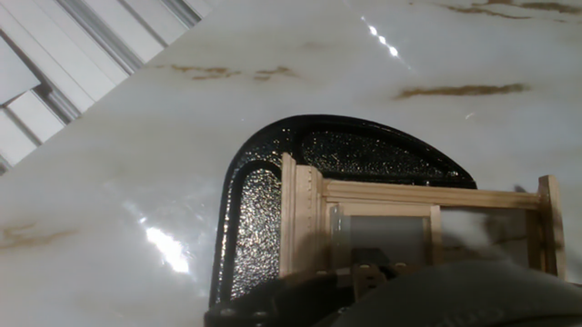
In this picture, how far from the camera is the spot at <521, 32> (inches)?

Its depth is about 10.8 in.

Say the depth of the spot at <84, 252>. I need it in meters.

It's 0.219 m away.

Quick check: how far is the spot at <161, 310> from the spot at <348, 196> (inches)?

They're about 4.6 in apart.

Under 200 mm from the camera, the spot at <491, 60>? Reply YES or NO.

NO

